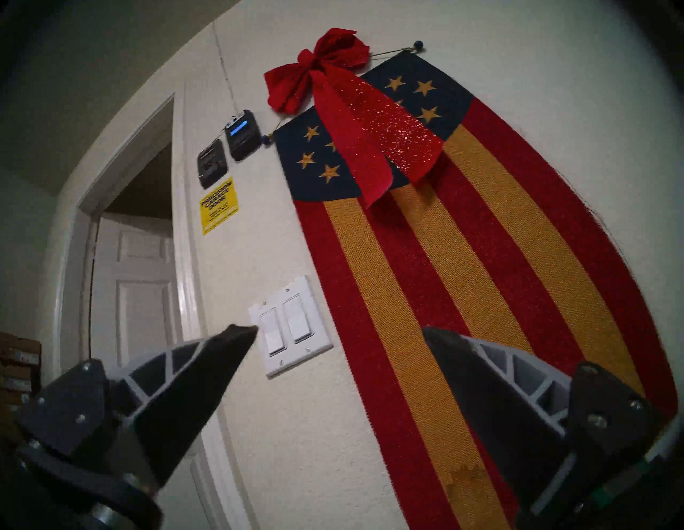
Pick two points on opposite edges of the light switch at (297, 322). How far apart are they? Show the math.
True size: about 6.3 cm
Opposite edges: (290, 299), (303, 339)
Size in the image = sqrt((303 - 290)^2 + (339 - 299)^2) = 42 px
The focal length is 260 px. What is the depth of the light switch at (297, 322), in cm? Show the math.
Distance from the camera = focal length * true size / size in the image = 260 * 6.3 / 42 = 39.0 cm
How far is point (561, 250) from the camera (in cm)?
26.6
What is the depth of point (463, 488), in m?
0.23
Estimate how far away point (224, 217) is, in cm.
52.0
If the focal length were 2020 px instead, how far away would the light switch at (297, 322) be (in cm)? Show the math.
Distance from the camera = focal length * true size / size in the image = 2020 * 6.3 / 42 = 303.0 cm
